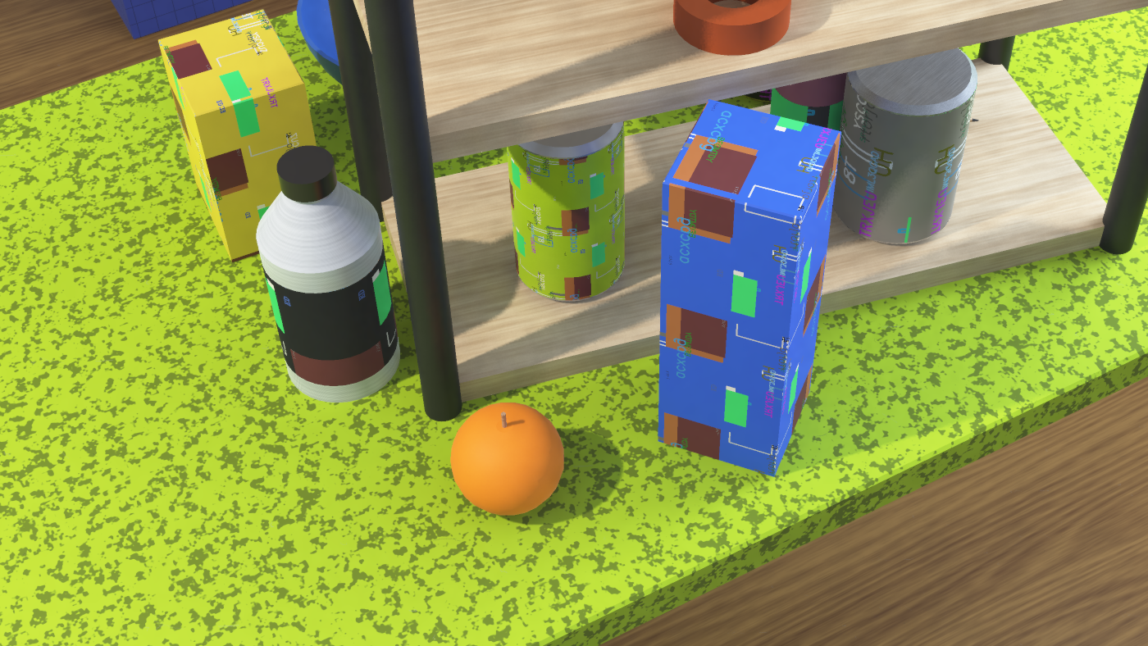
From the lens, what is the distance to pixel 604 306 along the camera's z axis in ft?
3.23

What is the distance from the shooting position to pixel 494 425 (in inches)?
34.47

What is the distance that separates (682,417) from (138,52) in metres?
1.87

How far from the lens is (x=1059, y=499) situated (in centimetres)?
195.4

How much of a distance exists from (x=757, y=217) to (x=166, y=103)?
0.53 metres

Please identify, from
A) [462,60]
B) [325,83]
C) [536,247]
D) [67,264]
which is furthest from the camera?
[325,83]

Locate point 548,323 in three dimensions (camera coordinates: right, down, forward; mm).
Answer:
(-15, 0, 976)

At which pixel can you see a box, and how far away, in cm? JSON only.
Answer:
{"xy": [237, 118], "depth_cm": 96.5}

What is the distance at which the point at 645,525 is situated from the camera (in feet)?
2.95

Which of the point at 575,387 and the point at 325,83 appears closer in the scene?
the point at 575,387

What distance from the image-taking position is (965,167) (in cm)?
105.6

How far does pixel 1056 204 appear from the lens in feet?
3.38

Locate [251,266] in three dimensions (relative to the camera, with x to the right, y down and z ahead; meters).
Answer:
(-0.202, -0.036, 1.038)

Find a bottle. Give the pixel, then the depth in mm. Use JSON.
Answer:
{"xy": [328, 281], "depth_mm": 888}

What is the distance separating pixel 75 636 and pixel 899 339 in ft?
1.61

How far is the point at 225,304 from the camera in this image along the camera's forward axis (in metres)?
1.02

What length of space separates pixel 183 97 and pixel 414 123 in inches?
9.70

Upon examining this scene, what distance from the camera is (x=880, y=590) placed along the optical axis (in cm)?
187.7

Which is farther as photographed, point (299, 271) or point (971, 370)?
point (971, 370)
